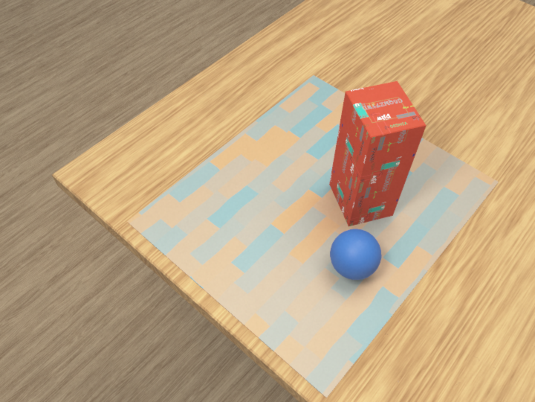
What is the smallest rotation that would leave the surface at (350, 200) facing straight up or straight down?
around 90°
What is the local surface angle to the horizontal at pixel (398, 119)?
around 0°
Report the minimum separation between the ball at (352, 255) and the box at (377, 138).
around 0.026 meters
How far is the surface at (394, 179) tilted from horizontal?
around 90°
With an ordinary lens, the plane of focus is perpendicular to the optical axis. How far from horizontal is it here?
around 36°
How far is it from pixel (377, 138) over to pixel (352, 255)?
around 0.129 meters
